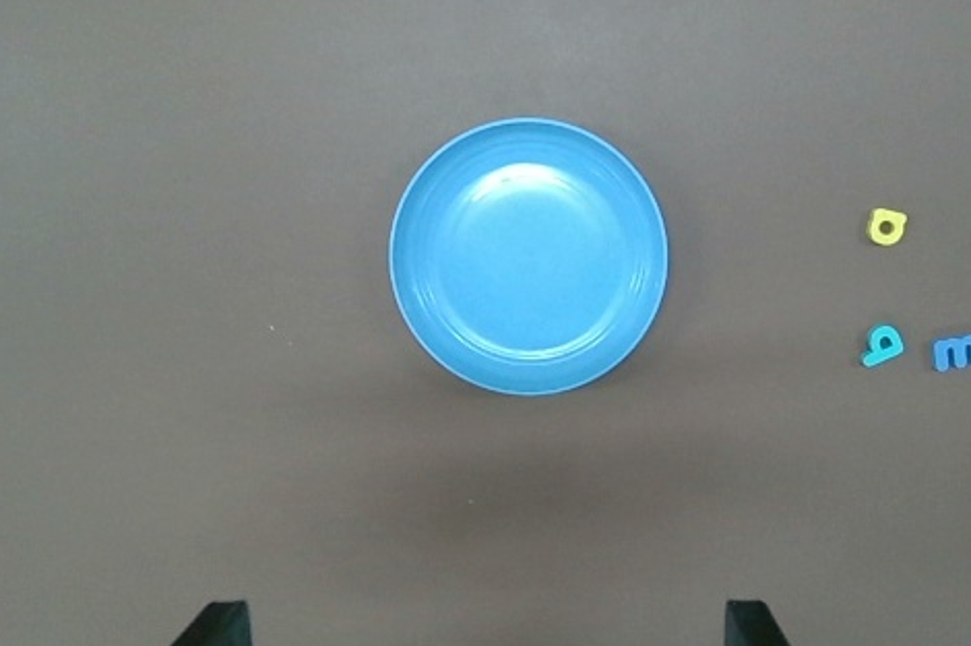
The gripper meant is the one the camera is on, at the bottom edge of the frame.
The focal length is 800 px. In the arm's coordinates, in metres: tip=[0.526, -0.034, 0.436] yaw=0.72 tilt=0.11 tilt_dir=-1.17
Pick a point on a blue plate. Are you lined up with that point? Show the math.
Blue plate: pixel (529, 256)
Where the gripper would land: (547, 289)
Gap right in the image ≈ -0.012 m
Gap up in the image ≈ 0.024 m
Image right, in the arm's axes = (cos(yaw), sin(yaw)) = (cos(0.72), sin(0.72)) = (0.752, 0.659)
Image up, in the arm's axes = (-sin(yaw), cos(yaw)) = (-0.659, 0.752)
Move = gap right × image right + gap up × image up = -0.012 × (0.752, 0.659) + 0.024 × (-0.659, 0.752) = (-0.025, 0.010) m
Target = tip + move = (0.526, -0.034) + (-0.025, 0.010) = (0.501, -0.024) m
Distance to move = √((-0.025)² + 0.010²) = 0.027 m
Lined up (within 0.02 m)? 0.027 ≥ 0.02, so no
